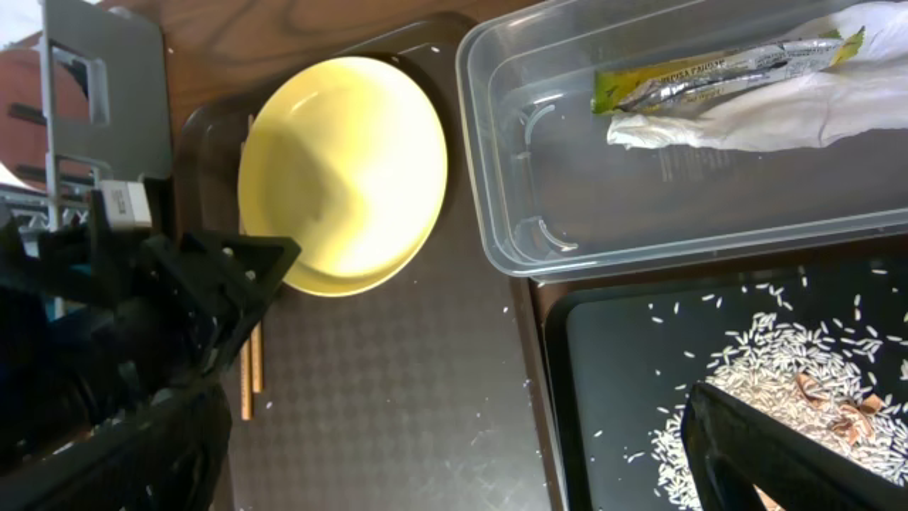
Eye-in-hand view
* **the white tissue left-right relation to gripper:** right
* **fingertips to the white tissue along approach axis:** 8 inches
